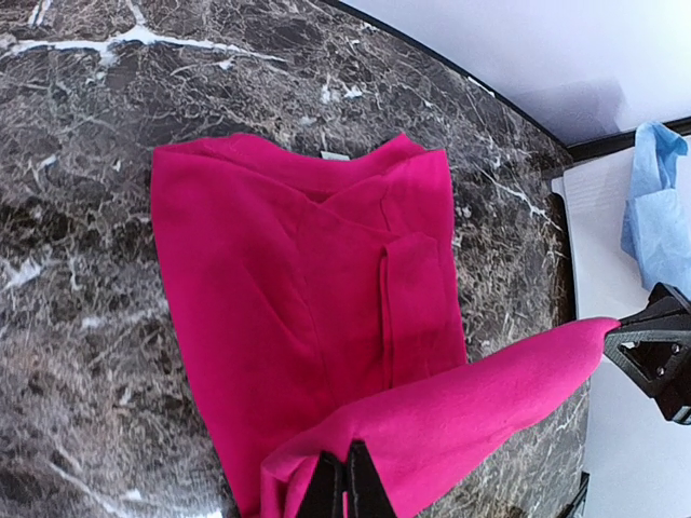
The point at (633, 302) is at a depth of forty centimetres.
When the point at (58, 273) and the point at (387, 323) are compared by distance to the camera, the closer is the point at (58, 273).
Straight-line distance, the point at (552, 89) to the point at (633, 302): thirty-three centimetres.
